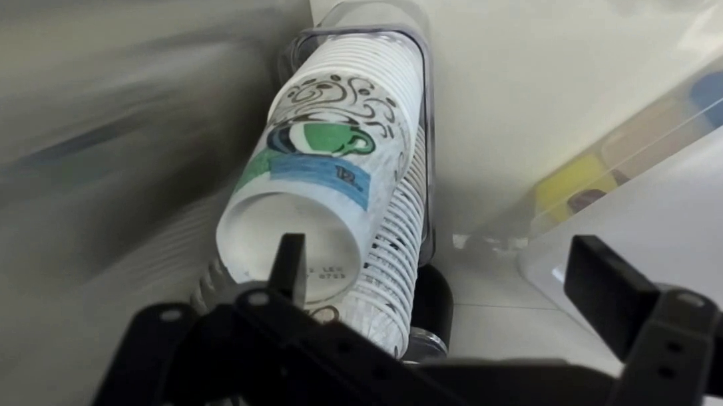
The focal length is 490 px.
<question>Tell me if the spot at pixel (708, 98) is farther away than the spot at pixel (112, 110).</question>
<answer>yes</answer>
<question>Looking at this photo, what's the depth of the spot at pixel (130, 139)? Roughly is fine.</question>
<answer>0.24 meters</answer>
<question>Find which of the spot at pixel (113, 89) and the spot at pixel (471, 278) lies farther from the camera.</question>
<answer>the spot at pixel (471, 278)</answer>
